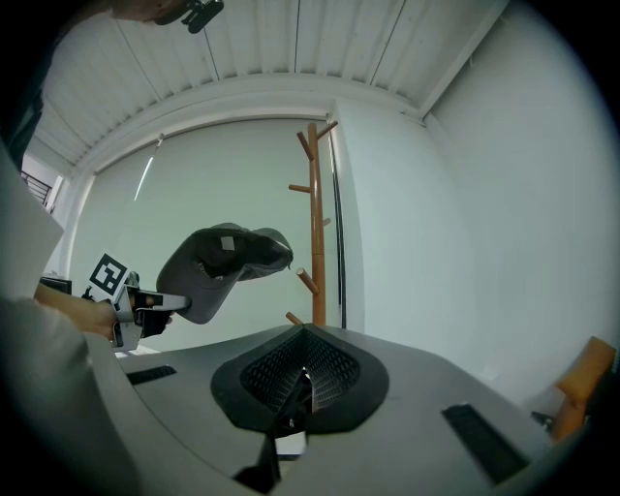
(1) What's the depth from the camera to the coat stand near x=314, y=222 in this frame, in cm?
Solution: 36.6 cm.
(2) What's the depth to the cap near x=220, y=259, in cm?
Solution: 28.4 cm.
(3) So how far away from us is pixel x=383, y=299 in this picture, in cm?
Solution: 61.1 cm.
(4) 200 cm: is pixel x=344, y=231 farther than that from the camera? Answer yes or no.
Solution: No.
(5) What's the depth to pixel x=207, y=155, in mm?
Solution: 859 mm.
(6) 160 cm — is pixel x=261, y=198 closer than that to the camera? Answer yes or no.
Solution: Yes.
